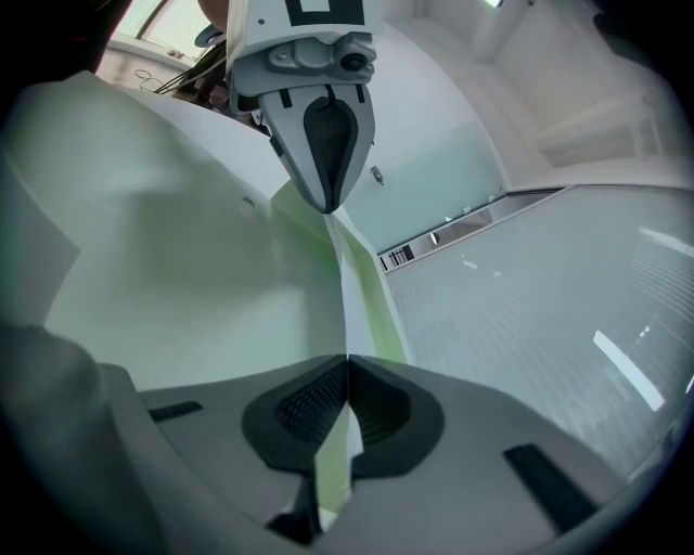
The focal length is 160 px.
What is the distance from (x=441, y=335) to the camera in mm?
353

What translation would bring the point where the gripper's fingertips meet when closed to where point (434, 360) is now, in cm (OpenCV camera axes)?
(19.2, 13.3, 19.6)

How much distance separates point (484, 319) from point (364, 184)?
1.636m

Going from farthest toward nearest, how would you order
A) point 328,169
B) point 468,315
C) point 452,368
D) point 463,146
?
point 463,146 → point 468,315 → point 452,368 → point 328,169

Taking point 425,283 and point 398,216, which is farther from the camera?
point 398,216

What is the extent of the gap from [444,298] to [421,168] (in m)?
1.494

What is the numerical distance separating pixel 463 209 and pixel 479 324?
158.2 cm

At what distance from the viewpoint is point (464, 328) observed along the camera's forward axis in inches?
12.92

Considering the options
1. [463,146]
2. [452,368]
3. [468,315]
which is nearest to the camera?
[452,368]

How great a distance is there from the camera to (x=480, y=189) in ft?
4.175

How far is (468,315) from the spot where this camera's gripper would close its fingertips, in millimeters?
404

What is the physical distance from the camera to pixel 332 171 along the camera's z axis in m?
0.143

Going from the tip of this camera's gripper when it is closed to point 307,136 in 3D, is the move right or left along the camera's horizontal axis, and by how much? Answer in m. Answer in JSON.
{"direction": "left", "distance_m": 0.026}

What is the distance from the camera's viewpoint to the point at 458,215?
56.09 inches

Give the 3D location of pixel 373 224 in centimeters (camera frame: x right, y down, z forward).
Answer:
(27.4, -52.2, 169.5)

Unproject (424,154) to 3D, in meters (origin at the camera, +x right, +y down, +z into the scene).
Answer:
(0.755, -1.178, 1.317)

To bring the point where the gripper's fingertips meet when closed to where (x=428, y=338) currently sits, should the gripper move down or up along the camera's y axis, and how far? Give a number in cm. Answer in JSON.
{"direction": "down", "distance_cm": 11.0}

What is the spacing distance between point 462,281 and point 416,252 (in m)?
1.233

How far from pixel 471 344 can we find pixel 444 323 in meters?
0.104

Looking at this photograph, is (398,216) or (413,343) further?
(398,216)

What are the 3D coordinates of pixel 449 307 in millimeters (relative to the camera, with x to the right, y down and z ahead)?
(296, 98, 428)

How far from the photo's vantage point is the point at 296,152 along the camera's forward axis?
11.2 cm

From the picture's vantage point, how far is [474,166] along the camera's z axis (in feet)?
3.985

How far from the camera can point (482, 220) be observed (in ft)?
4.511

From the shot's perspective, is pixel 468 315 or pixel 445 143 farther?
pixel 445 143

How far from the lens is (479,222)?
1.389 m

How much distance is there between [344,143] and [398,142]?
1.775 meters
